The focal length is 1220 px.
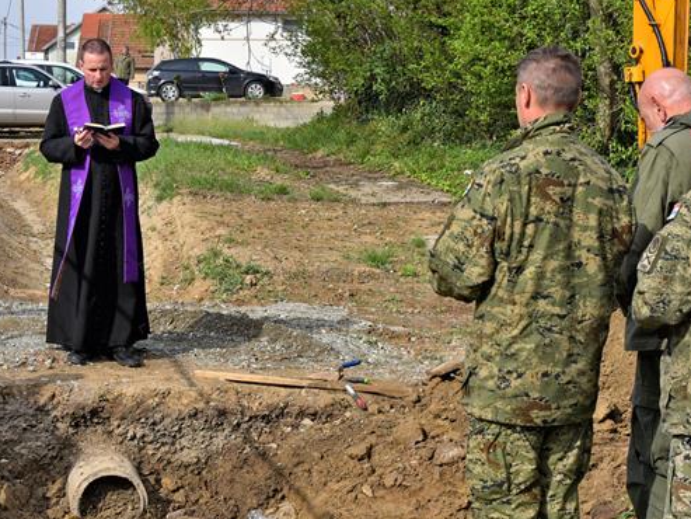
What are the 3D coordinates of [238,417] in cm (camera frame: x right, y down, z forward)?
(-70, 104, 800)

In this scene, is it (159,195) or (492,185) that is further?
(159,195)

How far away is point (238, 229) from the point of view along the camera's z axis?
14.4 meters

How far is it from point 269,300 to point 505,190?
25.3ft

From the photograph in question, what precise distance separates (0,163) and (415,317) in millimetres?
15539

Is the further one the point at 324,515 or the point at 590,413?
the point at 324,515

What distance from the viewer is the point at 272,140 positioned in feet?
90.0

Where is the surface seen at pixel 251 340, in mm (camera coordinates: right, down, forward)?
(-749, 643, 9717)

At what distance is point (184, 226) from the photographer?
48.8 feet

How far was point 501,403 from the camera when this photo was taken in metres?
4.18

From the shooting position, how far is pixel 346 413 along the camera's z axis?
321 inches

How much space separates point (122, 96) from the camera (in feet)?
27.2

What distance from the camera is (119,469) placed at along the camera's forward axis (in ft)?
24.4

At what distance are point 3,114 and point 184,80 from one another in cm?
1229

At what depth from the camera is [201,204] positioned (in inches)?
627

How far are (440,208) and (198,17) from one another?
11186 millimetres

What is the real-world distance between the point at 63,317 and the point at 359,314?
353cm

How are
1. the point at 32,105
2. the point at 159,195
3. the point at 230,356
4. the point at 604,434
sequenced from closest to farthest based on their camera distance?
the point at 604,434, the point at 230,356, the point at 159,195, the point at 32,105

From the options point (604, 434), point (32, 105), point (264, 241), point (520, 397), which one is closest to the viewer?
point (520, 397)

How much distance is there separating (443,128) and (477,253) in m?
19.2

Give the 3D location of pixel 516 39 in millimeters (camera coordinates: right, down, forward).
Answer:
(2706, -3467, 19308)

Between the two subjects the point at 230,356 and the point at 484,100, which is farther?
the point at 484,100

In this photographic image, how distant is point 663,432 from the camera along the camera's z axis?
4446 mm
